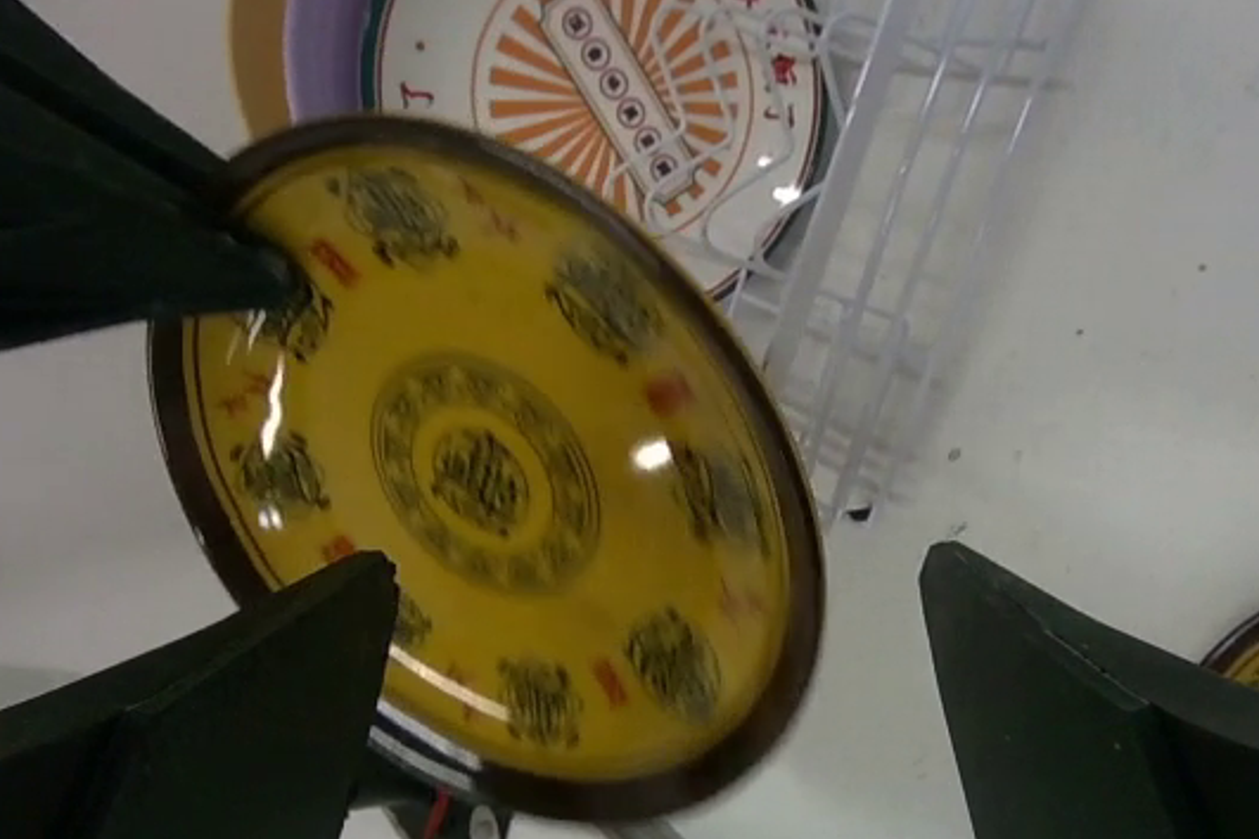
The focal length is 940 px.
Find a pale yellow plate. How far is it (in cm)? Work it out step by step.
Pixel: (499, 399)
Opposite edges: (228, 196), (764, 749)
Apparent span = √((764 - 228)² + (749 - 196)²) = 770 px
Real span ≈ 14.4 cm
Distance = focal length × real span / apparent span = 940 × 14.4 / 770 = 17.6 cm
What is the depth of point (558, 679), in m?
0.204
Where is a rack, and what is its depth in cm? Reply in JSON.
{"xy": [935, 39], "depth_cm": 35.9}
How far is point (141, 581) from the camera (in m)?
0.758
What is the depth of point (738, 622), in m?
0.173
